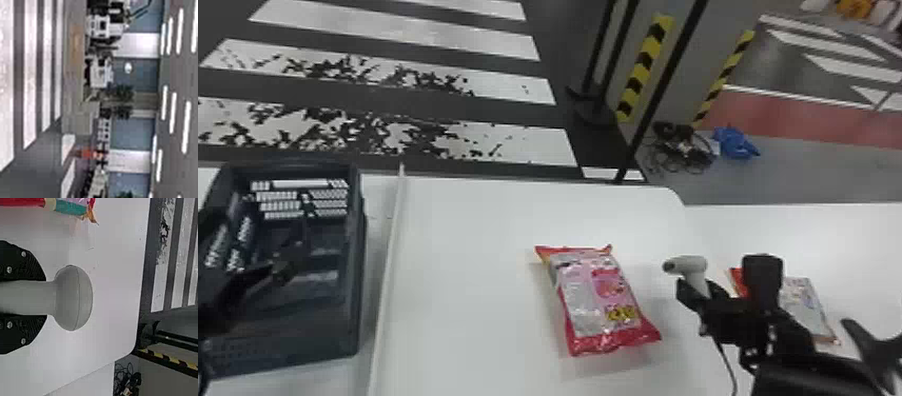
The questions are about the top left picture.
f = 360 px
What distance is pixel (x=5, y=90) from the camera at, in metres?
3.30 m
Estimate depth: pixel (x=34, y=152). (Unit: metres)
4.49 m
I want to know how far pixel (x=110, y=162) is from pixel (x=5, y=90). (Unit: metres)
11.10 m
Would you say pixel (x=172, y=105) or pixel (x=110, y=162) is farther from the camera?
pixel (x=110, y=162)
